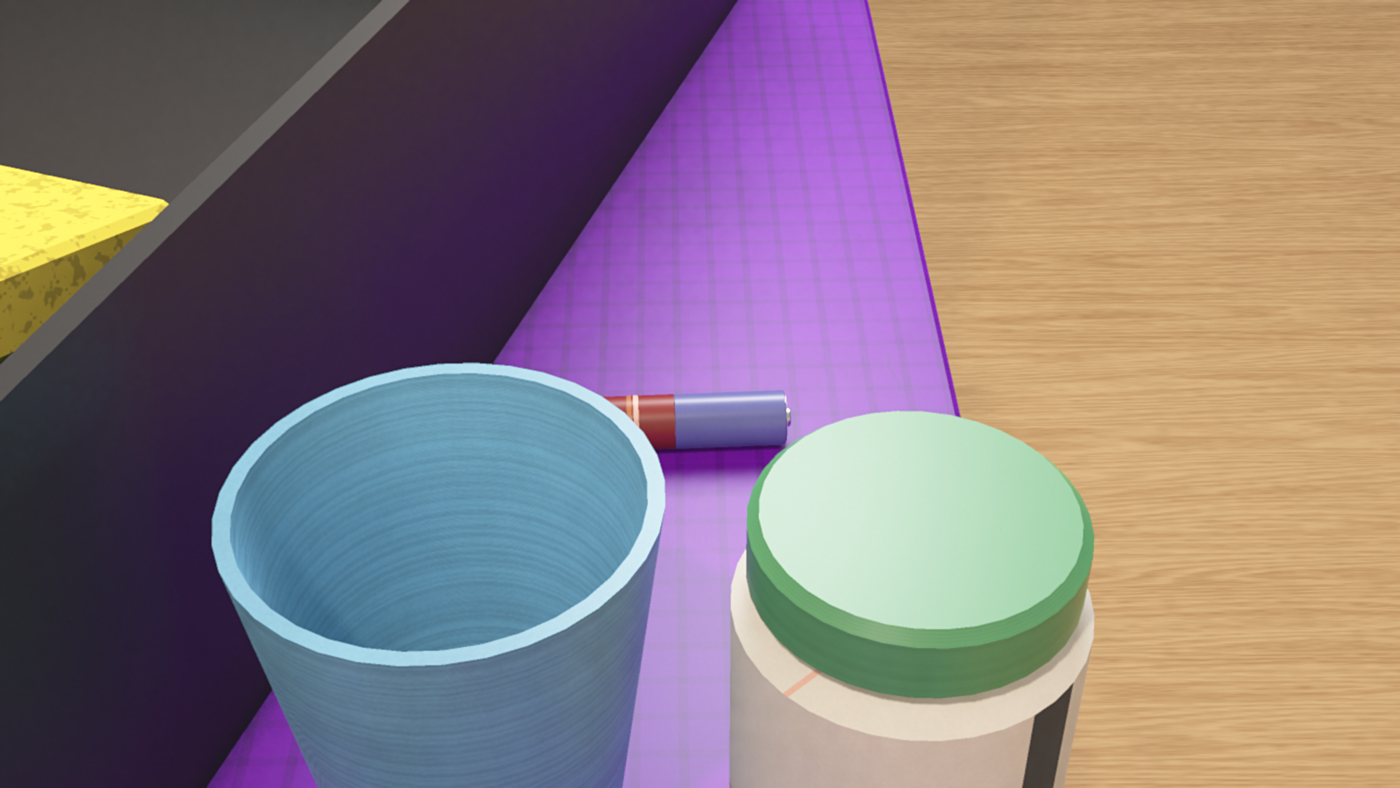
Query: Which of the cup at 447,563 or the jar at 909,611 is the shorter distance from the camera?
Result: jar
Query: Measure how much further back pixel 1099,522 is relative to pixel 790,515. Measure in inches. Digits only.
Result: 54.9
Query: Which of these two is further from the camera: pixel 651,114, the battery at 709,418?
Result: pixel 651,114
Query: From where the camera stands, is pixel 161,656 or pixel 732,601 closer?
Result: pixel 732,601
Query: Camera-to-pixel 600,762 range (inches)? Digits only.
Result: 12.2
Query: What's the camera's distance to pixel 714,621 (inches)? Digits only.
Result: 15.6
